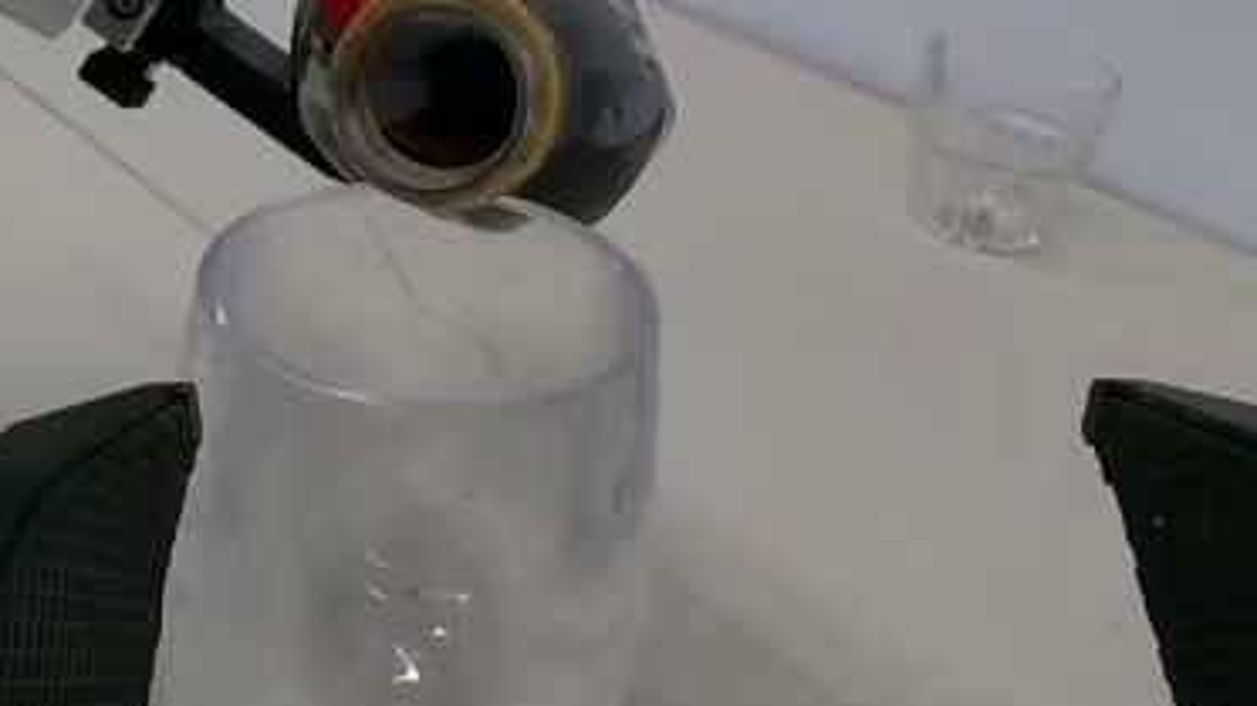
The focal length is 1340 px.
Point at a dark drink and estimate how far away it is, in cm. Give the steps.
Position in the image: (603, 136)
Edges: (302, 0), (667, 132)
Span in pixels = √((667 - 302)² + (132 - 0)²) = 388 px
Real span ≈ 5.3 cm
Depth = focal length · real span / span in pixels = 1340 · 5.3 / 388 = 18.3 cm
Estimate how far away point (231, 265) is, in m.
0.168
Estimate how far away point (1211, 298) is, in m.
0.585
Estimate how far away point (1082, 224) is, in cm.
62.0
